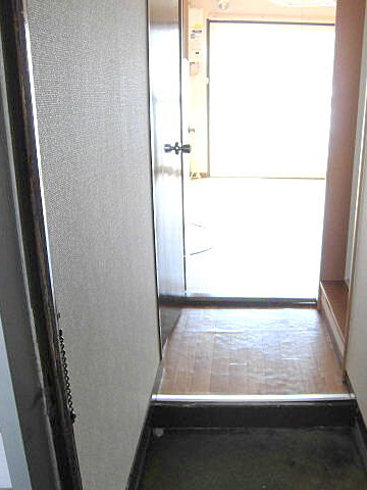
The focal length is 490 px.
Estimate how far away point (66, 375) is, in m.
0.978
